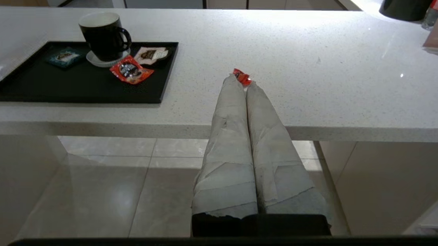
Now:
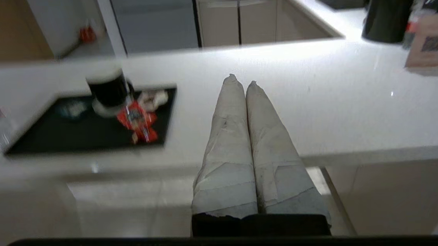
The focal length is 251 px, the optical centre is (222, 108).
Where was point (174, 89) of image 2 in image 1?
[175, 44]
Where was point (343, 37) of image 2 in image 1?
[359, 10]
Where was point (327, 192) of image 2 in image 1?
[319, 168]
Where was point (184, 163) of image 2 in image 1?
[180, 122]
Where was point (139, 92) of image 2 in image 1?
[137, 44]
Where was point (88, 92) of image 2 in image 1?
[82, 39]
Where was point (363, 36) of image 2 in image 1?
[381, 11]
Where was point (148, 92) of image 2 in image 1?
[147, 46]
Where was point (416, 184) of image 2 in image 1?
[411, 168]
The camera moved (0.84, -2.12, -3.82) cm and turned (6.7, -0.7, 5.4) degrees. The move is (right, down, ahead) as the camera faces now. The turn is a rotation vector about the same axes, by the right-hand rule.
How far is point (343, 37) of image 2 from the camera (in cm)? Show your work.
Same point in image 1: (359, 10)
Lens distortion: small
Corrected for the turn = (359, 10) rotated by (-6.7, 0.7, -5.4) degrees = (349, 30)
Shift in y = 30 - 37 = -7 px, too small to triangulate
Estimated depth ~ 102.5 cm
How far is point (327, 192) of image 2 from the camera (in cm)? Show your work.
Same point in image 1: (319, 168)
Lens distortion: small
Corrected for the turn = (319, 168) rotated by (-6.7, 0.7, -5.4) degrees = (333, 190)
Shift in x = 333 - 327 = 6 px, too small to triangulate
Estimated depth ~ 139.6 cm
